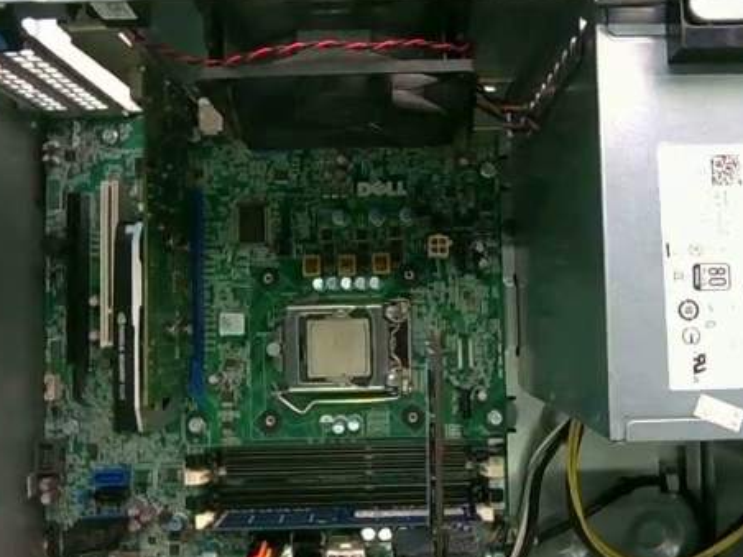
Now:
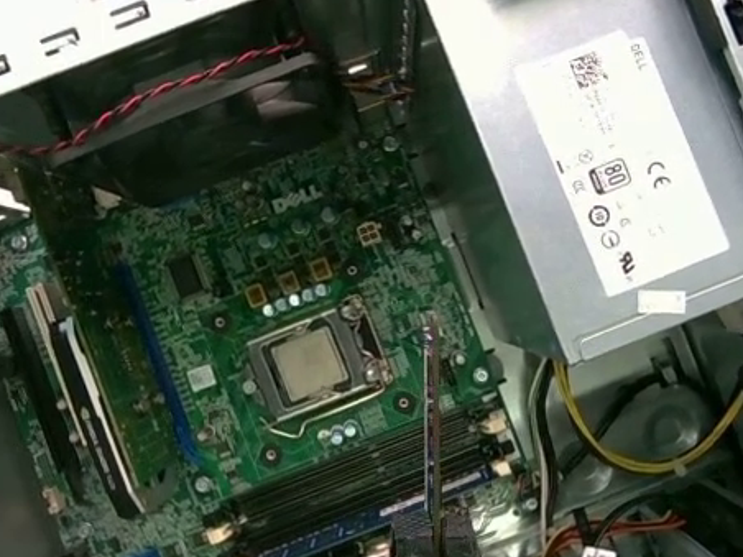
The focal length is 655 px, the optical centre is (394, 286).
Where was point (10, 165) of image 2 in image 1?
[140, 62]
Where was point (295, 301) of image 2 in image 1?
[346, 284]
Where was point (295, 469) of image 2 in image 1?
[287, 442]
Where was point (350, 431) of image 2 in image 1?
[353, 425]
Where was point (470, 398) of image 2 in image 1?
[477, 436]
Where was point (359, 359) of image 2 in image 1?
[386, 360]
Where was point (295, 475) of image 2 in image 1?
[285, 448]
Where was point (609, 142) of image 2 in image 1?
[721, 244]
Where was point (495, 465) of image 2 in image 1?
[480, 508]
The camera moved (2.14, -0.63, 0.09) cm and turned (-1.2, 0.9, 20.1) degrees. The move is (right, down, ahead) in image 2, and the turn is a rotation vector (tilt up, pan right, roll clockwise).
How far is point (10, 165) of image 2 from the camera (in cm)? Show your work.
Same point in image 1: (140, 62)
Lens distortion: small
With the camera's turn undone = (140, 62) rotated by (1.2, -0.9, -20.1) degrees = (62, 150)
Shift in x = 62 - 10 = 52 px
Pixels from centre = 62 - 394 = -332 px
Depth = (focal length * move right - pixels from centre * move ahead) / shift = (655 * 2.14 - (-332) * 0.09) / 52 = (1401.7 - (-29.88)) / 52 = 1431.58 / 52 = 27.5 cm
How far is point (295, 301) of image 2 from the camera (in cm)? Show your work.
Same point in image 1: (346, 284)
Lens distortion: small
With the camera's turn undone = (346, 284) rotated by (1.2, -0.9, -20.1) degrees = (336, 289)
Shift in x = 336 - 295 = 41 px
Pixels from centre = 336 - 394 = -58 px
Depth = (focal length * move right - pixels from centre * move ahead) / shift = (655 * 2.14 - (-58) * 0.09) / 41 = (1401.7 - (-5.22)) / 41 = 1406.92 / 41 = 34.3 cm
